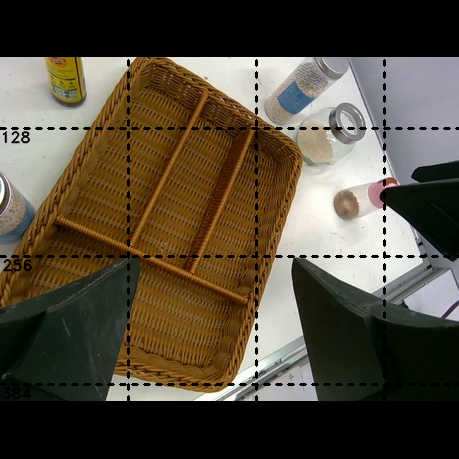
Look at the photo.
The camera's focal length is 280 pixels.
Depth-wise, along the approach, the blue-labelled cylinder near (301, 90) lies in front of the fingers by 37.8 centimeters.
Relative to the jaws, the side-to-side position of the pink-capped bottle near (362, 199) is 25.5 centimeters right.
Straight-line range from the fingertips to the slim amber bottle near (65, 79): 33.7 centimeters.
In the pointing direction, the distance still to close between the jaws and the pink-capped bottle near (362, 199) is 28.8 centimeters.
